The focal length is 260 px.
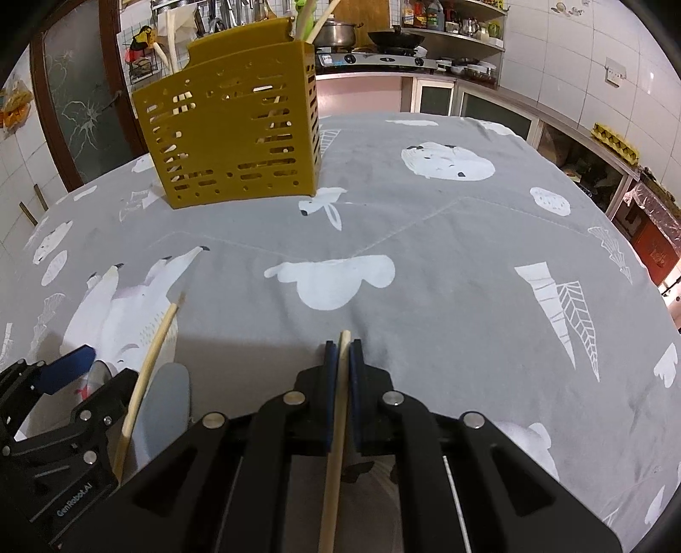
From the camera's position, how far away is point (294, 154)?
7.40 inches

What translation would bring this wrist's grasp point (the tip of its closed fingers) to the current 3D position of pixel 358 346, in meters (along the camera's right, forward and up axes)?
(0.006, -0.015, 0.007)

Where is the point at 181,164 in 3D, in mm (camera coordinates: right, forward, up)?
(-142, 185, 102)

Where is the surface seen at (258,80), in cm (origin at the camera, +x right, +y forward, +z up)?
(-5.8, 13.9, 14.0)

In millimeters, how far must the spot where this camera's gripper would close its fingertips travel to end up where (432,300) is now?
58

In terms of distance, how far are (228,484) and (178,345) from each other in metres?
0.101

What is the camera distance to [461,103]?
44.50 inches

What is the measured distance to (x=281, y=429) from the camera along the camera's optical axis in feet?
0.199

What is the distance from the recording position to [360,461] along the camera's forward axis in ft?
0.301

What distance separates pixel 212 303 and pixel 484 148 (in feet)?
1.190

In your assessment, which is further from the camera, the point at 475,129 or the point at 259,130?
the point at 475,129

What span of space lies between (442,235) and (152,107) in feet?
0.839

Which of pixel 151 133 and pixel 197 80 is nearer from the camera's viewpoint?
pixel 197 80

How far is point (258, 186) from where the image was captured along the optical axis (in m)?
0.208

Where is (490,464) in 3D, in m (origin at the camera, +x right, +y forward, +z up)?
(0.037, 0.045, -0.046)

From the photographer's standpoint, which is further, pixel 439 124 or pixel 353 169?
pixel 439 124

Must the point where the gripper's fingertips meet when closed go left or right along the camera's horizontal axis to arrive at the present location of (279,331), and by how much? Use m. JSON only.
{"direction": "left", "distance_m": 0.033}

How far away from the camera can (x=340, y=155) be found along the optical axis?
25.8 centimetres

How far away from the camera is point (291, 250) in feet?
0.560

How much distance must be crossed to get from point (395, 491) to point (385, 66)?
143.4 cm

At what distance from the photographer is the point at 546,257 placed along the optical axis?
0.525 ft

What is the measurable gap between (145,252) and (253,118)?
0.143 meters

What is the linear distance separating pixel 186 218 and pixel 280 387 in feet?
0.589

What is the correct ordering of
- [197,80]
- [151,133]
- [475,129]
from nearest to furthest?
[197,80]
[151,133]
[475,129]

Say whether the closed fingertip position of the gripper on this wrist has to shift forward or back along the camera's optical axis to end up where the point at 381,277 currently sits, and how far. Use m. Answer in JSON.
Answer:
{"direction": "forward", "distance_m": 0.025}

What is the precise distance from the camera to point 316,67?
877mm

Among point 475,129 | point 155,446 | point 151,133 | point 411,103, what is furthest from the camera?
point 411,103
